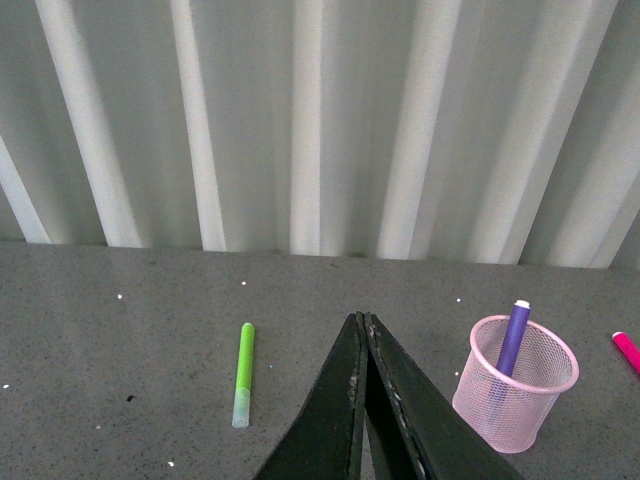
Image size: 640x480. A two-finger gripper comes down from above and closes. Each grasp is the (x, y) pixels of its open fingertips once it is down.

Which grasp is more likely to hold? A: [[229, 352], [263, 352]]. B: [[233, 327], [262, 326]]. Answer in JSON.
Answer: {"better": "A", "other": "slips"}

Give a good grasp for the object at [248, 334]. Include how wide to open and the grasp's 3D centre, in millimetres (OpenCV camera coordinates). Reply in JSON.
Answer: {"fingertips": [[228, 373], [261, 371]], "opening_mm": 36, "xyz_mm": [-82, 139, 438]}

